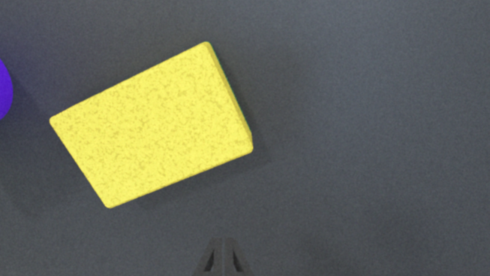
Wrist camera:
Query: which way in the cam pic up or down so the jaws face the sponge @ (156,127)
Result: up
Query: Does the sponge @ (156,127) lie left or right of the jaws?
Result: left
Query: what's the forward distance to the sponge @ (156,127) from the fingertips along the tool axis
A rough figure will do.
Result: 0.08 m
